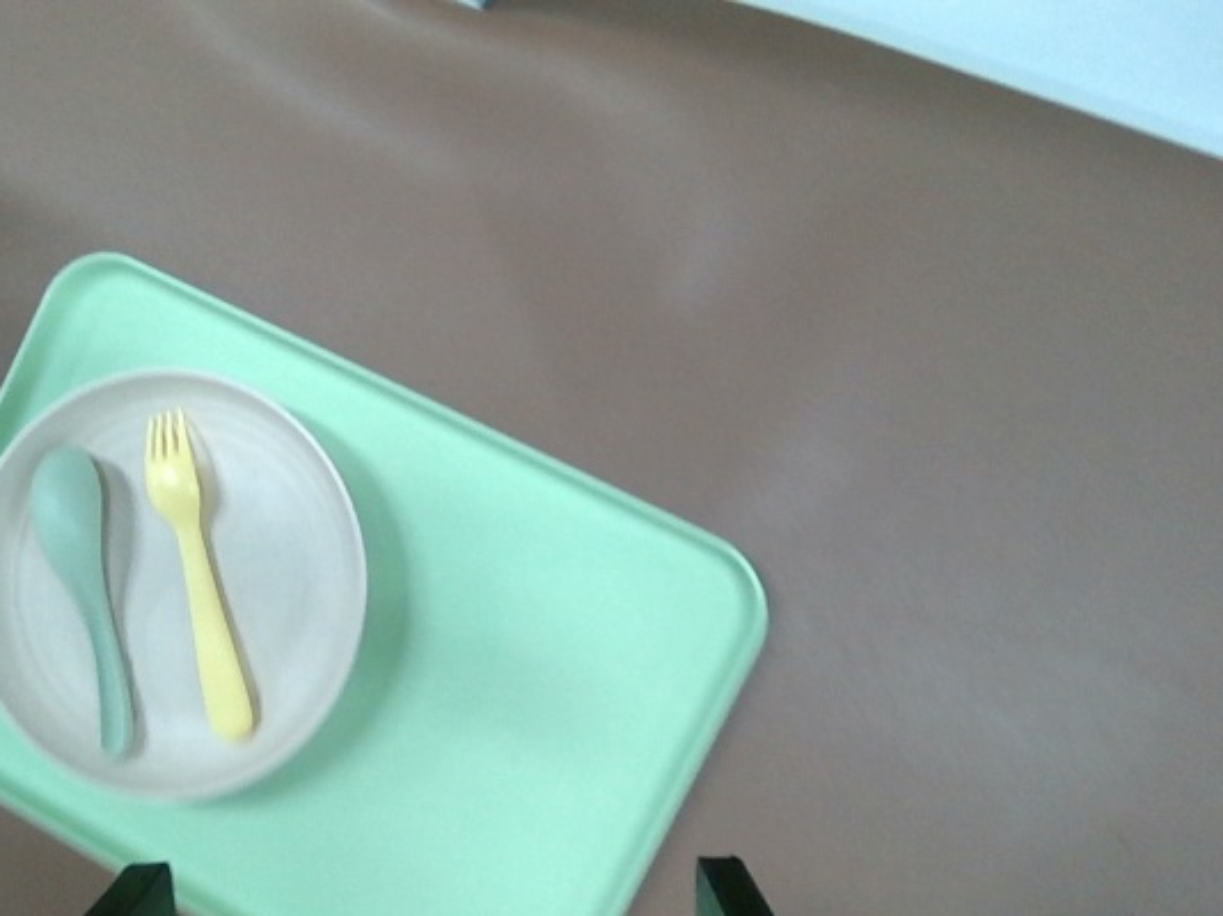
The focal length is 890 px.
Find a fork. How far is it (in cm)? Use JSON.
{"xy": [172, 479], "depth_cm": 40.6}
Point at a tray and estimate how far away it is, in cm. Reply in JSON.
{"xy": [436, 869], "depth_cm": 40.6}
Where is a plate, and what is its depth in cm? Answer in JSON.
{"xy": [278, 504], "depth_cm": 41.9}
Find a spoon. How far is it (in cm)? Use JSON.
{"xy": [65, 482], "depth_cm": 39.6}
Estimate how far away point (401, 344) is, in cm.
41.9
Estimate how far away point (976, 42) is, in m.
0.375
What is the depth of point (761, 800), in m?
0.391
